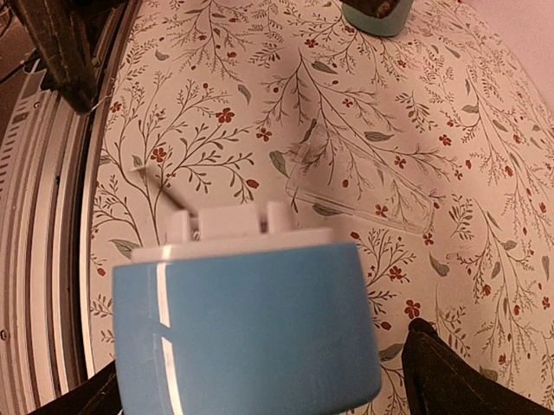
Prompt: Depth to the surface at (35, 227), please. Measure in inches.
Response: 8.9 in

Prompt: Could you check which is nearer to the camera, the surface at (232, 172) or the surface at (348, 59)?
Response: the surface at (232, 172)

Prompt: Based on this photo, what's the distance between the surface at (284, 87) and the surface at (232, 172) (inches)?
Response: 4.7 in

